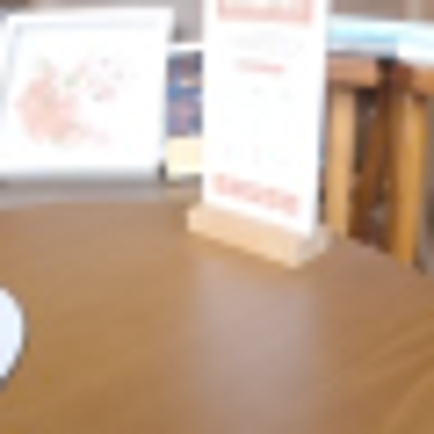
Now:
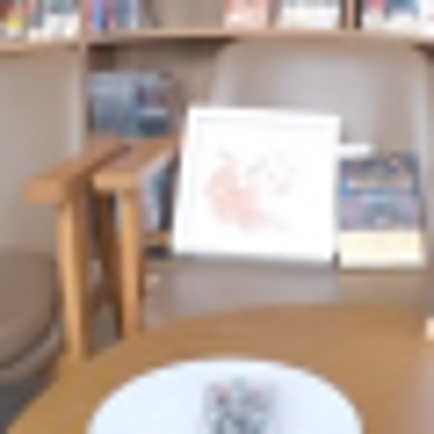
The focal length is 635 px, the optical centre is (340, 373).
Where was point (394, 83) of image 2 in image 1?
out of view
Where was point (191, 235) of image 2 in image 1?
out of view
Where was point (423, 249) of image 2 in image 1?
hidden
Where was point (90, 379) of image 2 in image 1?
out of view
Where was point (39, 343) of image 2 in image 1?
out of view
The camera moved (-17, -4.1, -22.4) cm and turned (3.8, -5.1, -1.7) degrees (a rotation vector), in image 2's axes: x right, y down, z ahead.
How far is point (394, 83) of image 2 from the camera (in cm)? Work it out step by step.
In image 1: out of view, so can't triangulate
Estimated depth ≈ 118.8 cm
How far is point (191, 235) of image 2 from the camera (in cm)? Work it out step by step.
In image 1: out of view, so can't triangulate
Estimated depth ≈ 113.2 cm
